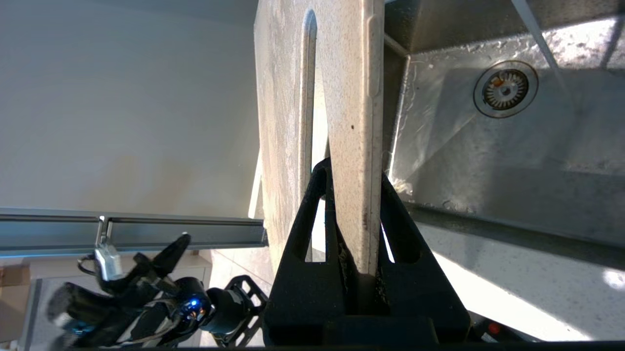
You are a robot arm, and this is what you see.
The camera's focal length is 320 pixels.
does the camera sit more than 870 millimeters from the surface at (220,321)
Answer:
No
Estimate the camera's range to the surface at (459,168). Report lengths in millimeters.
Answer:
660 millimeters
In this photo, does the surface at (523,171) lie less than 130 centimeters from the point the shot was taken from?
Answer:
Yes
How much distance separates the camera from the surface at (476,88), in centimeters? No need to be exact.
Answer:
66 centimeters
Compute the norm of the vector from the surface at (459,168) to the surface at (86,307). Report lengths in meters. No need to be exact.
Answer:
0.72 meters
